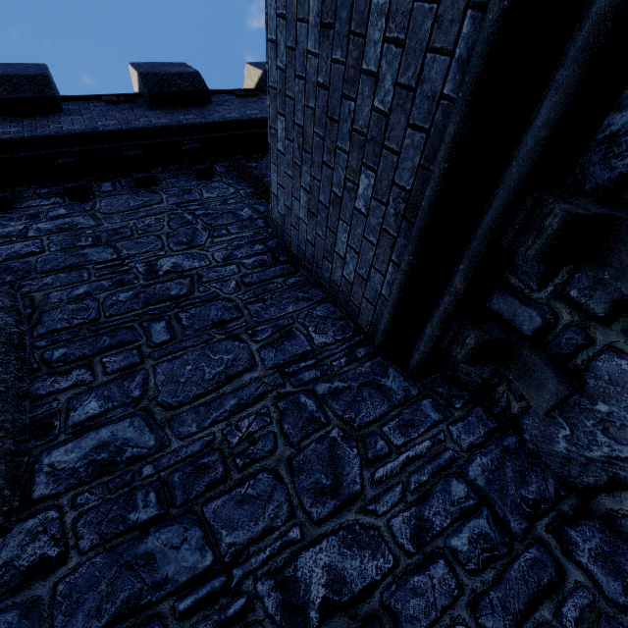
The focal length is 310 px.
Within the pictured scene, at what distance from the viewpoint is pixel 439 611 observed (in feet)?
6.23

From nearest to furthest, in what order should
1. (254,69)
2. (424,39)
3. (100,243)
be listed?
1. (424,39)
2. (100,243)
3. (254,69)

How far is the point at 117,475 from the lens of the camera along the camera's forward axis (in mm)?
2277

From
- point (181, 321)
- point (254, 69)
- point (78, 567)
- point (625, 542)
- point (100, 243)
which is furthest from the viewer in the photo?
point (254, 69)

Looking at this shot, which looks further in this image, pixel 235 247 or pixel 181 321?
pixel 235 247

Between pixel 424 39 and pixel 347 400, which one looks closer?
pixel 424 39

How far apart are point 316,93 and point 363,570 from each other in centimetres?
363

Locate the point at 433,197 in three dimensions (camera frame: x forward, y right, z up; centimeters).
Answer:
(200, 76, 74)

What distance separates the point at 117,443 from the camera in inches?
95.7

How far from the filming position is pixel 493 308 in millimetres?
2518

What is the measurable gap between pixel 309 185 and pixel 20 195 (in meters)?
4.77

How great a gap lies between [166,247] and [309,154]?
7.63 ft

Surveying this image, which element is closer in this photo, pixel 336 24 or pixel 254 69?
pixel 336 24

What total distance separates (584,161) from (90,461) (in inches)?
148

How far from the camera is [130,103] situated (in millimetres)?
6980

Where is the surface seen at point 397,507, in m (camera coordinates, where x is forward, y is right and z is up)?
(2.27, 0.61, -1.40)

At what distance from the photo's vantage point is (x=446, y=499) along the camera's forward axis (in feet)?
7.64

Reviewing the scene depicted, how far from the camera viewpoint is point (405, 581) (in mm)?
1985

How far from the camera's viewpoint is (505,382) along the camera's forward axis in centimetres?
264

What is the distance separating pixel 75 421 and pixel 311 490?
1.96m

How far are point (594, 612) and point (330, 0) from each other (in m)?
4.42

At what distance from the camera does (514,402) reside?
2.64m

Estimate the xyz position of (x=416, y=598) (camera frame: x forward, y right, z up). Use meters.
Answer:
(1.93, 0.63, -1.75)
